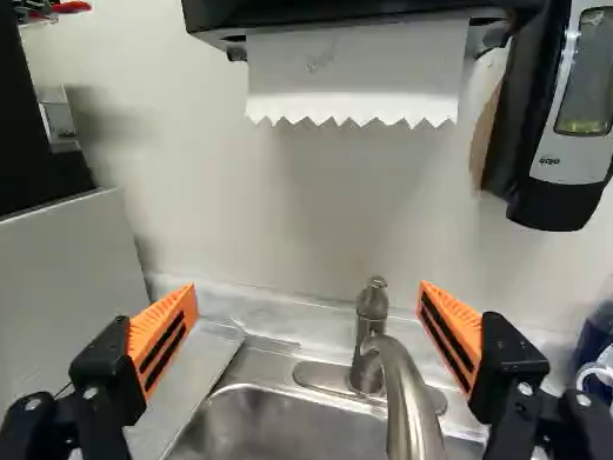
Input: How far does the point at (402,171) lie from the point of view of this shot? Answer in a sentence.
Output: Its depth is about 0.45 m.
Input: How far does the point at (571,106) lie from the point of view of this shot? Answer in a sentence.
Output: Its depth is about 0.30 m.
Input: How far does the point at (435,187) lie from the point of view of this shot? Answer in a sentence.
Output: Its depth is about 0.45 m.
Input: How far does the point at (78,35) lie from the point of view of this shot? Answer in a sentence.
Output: Its depth is about 0.50 m.
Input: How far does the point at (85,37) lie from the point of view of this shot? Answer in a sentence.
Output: Its depth is about 0.50 m.
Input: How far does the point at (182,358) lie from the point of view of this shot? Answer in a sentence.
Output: Its depth is about 0.56 m.
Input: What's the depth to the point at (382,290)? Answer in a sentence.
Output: I'd estimate 0.42 m.
